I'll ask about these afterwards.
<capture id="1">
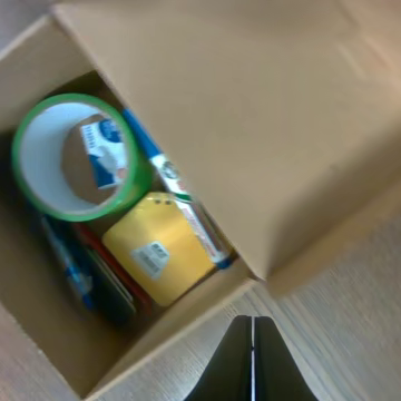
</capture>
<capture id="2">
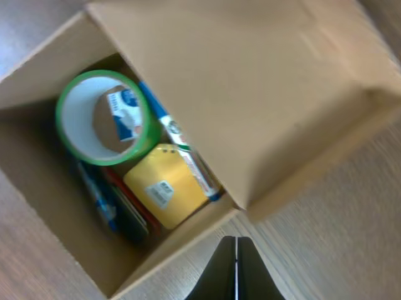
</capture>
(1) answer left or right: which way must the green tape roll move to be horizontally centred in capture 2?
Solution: right
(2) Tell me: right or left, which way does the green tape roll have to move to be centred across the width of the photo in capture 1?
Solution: right
